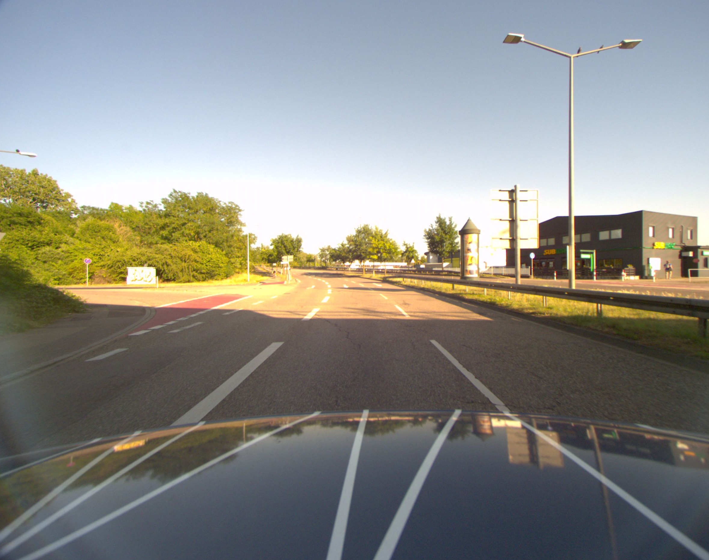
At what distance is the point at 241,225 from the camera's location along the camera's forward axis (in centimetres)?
5481

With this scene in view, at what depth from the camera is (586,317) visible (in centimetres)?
718

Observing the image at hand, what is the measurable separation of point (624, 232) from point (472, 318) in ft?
112

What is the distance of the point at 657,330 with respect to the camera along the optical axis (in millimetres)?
5461

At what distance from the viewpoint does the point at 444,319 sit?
852 centimetres

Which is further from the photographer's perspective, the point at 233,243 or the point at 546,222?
the point at 233,243

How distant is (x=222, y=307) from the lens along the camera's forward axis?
529 inches

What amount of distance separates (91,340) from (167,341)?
6.78 ft

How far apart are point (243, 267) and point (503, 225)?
162 ft

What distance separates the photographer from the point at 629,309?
521 cm

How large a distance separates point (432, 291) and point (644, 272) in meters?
28.2

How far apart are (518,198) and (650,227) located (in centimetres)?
2880

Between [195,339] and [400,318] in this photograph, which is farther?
[400,318]

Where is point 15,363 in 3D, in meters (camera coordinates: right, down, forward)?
(-6.52, 1.59, 5.60)

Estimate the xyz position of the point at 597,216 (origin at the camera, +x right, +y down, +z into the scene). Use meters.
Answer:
(29.37, -7.63, 31.50)

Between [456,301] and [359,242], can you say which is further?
[359,242]

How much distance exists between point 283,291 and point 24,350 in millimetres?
16700

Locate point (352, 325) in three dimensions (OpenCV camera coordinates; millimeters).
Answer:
(-33, 1393, 8409)

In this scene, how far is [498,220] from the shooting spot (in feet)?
44.3

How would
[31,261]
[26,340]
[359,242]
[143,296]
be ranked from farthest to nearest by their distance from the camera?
[359,242] > [143,296] > [31,261] > [26,340]

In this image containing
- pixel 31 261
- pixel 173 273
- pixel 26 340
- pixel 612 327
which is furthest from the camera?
pixel 173 273

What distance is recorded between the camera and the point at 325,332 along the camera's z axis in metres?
7.65

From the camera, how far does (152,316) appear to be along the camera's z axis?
11.3 meters
